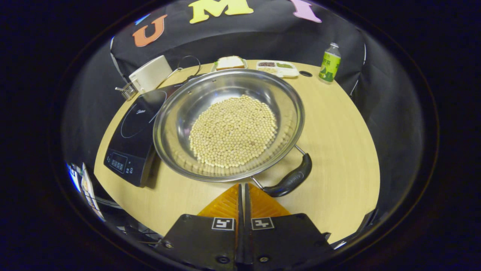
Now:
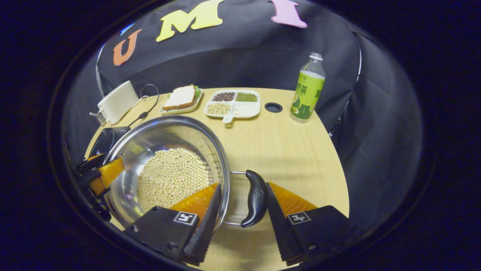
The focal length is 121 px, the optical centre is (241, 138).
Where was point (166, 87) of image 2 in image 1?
[204, 59]
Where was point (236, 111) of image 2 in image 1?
[281, 73]
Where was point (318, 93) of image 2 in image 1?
[337, 66]
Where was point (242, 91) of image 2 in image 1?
[278, 62]
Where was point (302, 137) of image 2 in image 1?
[330, 92]
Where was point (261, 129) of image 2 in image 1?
[303, 85]
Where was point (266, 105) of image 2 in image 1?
[300, 72]
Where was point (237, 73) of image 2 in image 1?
[269, 50]
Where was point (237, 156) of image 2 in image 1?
hidden
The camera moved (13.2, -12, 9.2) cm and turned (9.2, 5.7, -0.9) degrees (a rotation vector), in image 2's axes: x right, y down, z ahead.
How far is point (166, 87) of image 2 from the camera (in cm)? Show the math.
Match in image 1: (204, 59)
Lens distortion: too large to triangulate
Depth: about 53.0 cm
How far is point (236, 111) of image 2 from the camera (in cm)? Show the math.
Match in image 1: (281, 73)
Lens distortion: too large to triangulate
Depth: about 33.4 cm
